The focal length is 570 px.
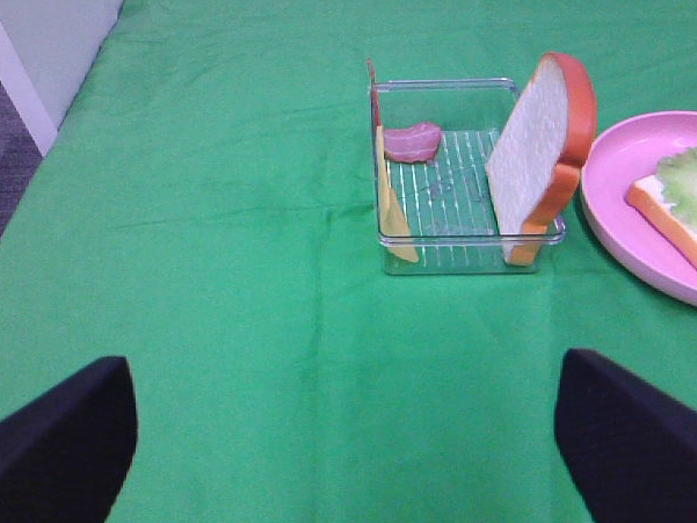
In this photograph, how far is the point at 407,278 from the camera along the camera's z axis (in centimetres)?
44.3

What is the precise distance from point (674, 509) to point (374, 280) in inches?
14.13

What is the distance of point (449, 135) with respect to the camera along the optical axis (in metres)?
0.547

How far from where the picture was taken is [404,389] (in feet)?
1.270

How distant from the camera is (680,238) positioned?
0.440 metres

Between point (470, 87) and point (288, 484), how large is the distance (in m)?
0.372

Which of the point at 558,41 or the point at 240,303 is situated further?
the point at 558,41

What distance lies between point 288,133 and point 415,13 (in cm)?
26.3

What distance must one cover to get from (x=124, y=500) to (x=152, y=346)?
4.06 inches

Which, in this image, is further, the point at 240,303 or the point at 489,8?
the point at 489,8

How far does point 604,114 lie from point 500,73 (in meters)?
0.115

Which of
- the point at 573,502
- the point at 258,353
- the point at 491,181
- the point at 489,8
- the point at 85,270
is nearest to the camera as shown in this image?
the point at 573,502

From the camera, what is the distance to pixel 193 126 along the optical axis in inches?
22.06

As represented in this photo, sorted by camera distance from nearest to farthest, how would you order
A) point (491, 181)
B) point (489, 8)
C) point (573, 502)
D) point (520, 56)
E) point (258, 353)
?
1. point (573, 502)
2. point (258, 353)
3. point (491, 181)
4. point (520, 56)
5. point (489, 8)

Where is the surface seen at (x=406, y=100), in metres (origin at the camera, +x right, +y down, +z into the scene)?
(0.054, -0.151, 0.532)

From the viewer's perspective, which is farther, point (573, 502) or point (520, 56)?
point (520, 56)

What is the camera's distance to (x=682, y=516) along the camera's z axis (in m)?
0.083

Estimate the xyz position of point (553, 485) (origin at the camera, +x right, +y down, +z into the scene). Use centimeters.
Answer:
(12.2, 13.3, 34.9)

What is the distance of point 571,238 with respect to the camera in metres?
0.466

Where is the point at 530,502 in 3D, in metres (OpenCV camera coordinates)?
(0.106, 0.141, 0.343)

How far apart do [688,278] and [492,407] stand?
0.187 metres

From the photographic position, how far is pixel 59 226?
0.481m

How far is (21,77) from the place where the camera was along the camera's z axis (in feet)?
1.763
